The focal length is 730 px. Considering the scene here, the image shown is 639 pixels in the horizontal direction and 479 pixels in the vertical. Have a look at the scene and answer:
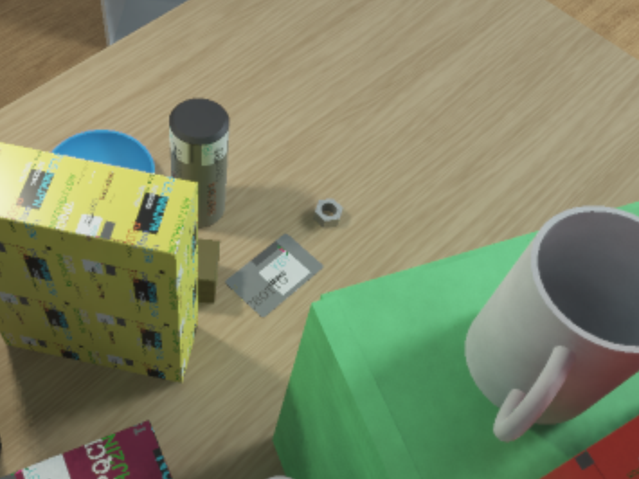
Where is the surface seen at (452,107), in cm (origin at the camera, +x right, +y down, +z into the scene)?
(15.0, -15.0, 87.7)

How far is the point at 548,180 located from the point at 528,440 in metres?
0.491

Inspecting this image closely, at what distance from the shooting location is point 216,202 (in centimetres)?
71.2

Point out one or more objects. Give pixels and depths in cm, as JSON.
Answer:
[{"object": "card", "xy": [274, 274], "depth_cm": 72.0}, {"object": "can", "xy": [202, 153], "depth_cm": 64.0}]

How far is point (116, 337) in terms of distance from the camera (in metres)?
0.586

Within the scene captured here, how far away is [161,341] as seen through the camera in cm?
57.7

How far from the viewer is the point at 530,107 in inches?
35.17

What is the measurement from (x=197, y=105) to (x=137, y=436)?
0.289m

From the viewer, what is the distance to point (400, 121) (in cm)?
85.4

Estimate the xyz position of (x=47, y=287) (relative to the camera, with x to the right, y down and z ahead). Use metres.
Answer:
(-0.203, 0.035, 0.530)

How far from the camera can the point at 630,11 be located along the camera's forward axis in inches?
79.02

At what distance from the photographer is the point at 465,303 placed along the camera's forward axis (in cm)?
43.5

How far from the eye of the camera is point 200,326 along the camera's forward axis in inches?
26.69
